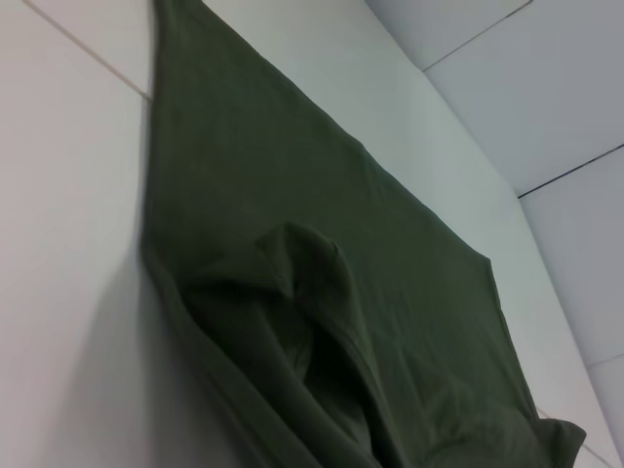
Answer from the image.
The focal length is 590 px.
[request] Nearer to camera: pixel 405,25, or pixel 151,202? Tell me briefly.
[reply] Pixel 151,202 sits closer.
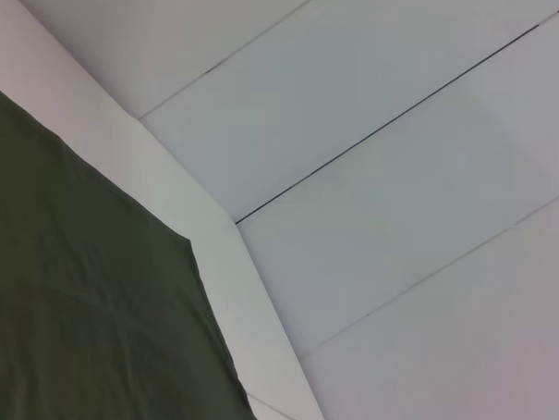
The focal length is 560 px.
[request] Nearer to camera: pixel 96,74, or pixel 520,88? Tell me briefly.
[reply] Pixel 96,74 sits closer.
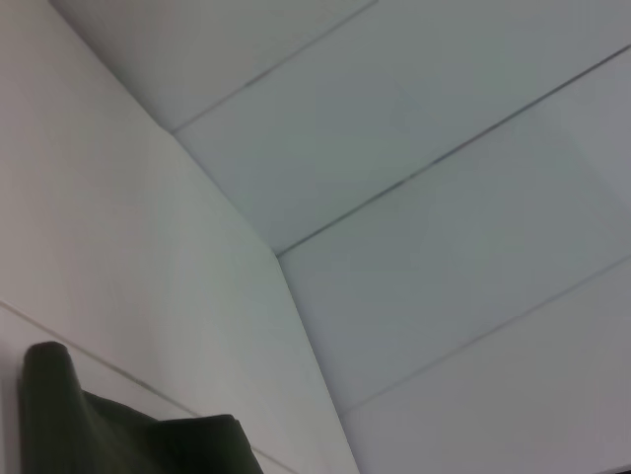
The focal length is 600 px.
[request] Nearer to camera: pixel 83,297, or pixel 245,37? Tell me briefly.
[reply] Pixel 83,297 sits closer.
